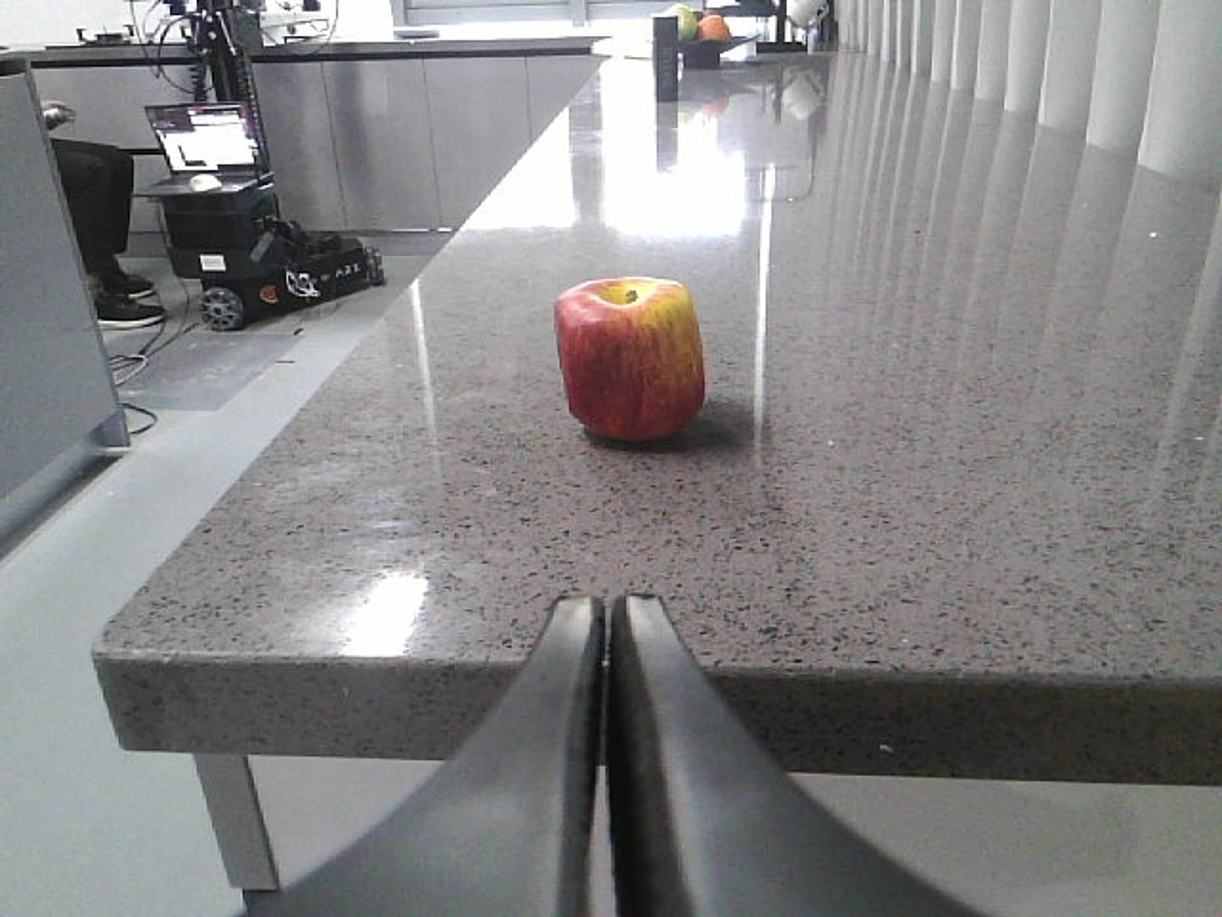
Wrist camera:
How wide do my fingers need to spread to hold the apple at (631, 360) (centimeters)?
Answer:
About 6.1 cm
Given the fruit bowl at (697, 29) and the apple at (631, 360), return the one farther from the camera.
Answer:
The fruit bowl
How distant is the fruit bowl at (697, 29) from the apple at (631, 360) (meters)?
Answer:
About 2.071 m
